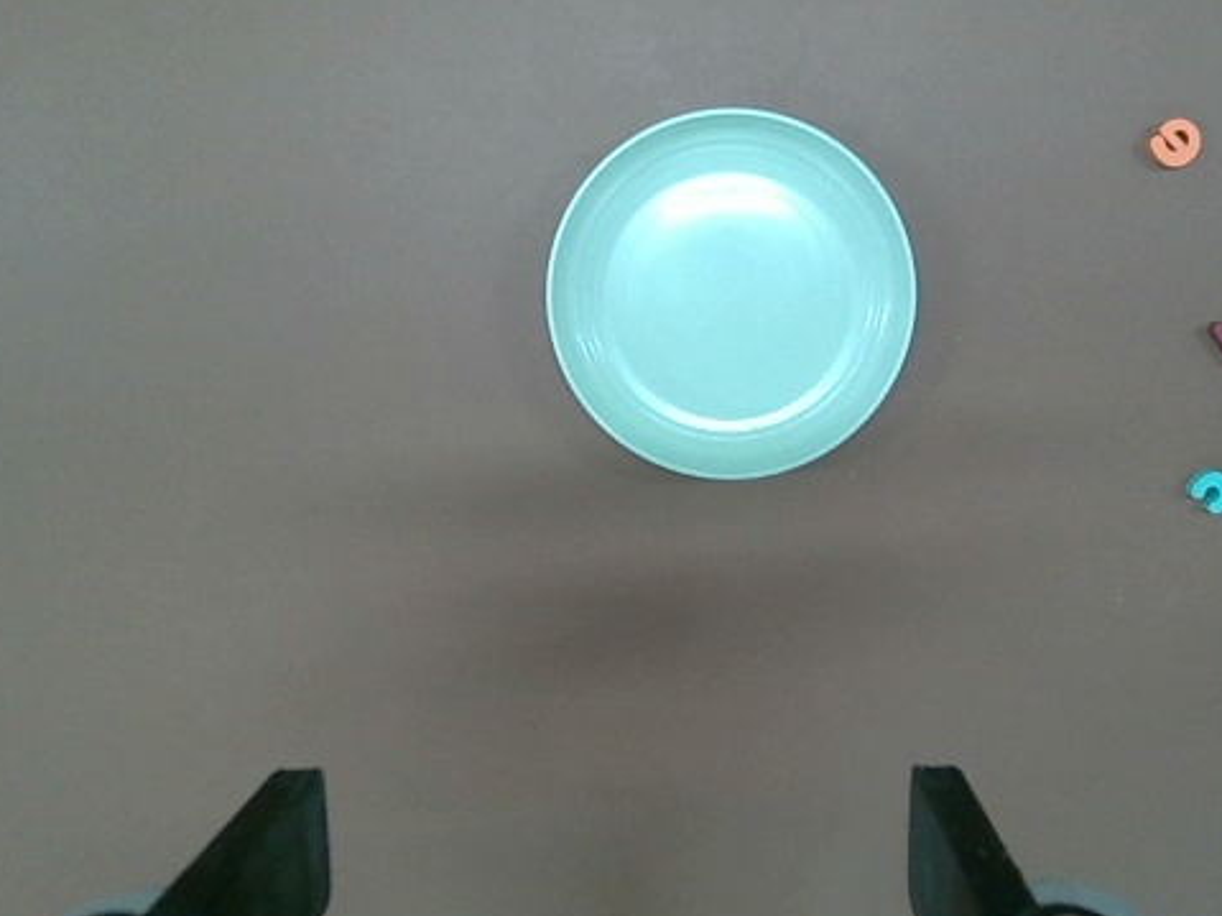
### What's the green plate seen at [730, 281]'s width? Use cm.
19 cm

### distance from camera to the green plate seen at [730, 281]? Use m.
0.54 m

